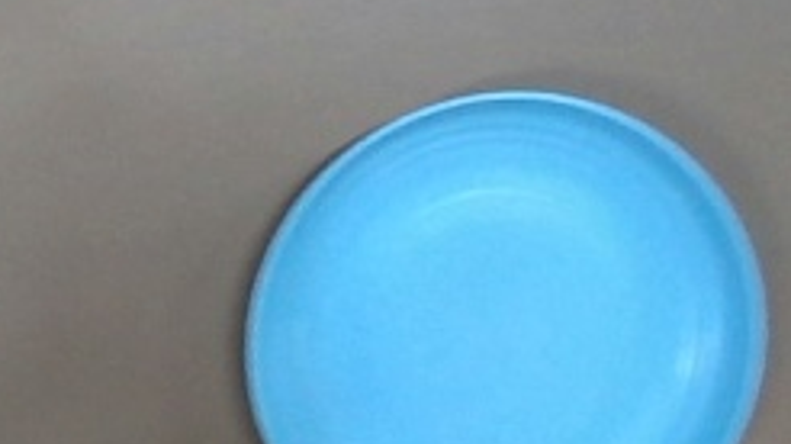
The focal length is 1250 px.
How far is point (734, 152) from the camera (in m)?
0.49
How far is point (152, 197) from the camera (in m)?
0.49
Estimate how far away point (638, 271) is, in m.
0.49
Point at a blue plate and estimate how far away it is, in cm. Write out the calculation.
Position in the image: (509, 297)
Edges: (249, 341), (763, 341)
Span in pixels = 763 - 249 = 514 px
Real span: about 19.8 cm
Distance from the camera = focal length * real span / span in pixels = 1250 * 19.8 / 514 = 48.2 cm
